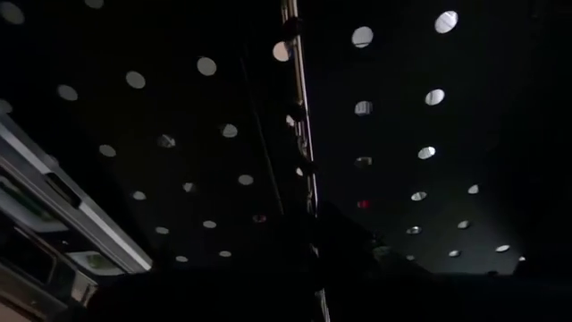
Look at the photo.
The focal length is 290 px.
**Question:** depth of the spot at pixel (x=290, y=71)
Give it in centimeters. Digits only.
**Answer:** 10.6

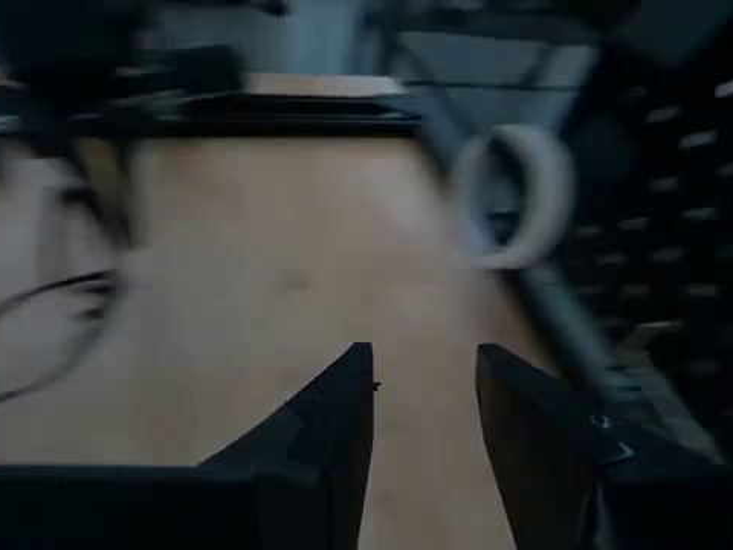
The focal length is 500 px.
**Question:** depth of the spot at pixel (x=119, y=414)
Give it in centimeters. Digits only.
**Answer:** 31.3

